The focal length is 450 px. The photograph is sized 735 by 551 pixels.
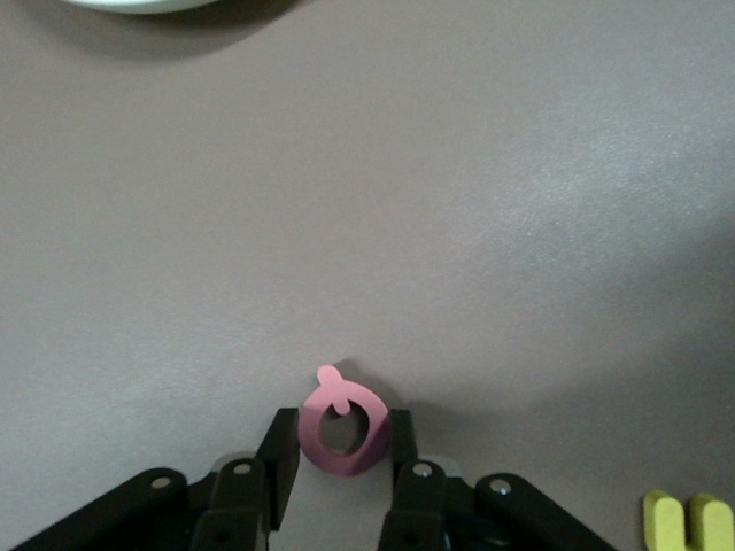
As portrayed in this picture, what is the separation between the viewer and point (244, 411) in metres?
0.17

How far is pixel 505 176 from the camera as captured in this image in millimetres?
168

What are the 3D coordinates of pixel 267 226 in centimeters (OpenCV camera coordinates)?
(-4.2, -2.2, 17.9)

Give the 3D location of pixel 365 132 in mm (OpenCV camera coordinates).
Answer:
(-2, -59, 177)

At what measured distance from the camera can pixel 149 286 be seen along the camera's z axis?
18.3cm

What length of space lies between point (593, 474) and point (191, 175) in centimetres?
19.2

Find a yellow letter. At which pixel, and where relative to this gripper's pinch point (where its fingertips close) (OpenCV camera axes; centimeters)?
(663, 526), offset (10.5, 1.7, -2.2)

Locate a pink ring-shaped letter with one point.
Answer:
(341, 432)

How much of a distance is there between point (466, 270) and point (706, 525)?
111 mm

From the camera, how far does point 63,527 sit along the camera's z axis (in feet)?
0.31

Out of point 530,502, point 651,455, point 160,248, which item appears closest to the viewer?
point 530,502

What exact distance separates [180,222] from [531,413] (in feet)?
0.51

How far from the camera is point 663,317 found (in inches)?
6.14

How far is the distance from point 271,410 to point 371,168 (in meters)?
0.10

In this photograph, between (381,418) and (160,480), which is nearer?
(160,480)

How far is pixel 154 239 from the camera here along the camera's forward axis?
18.5cm

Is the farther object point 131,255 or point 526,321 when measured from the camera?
point 131,255

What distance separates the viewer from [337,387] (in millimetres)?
159

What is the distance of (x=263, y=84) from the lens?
0.608 ft
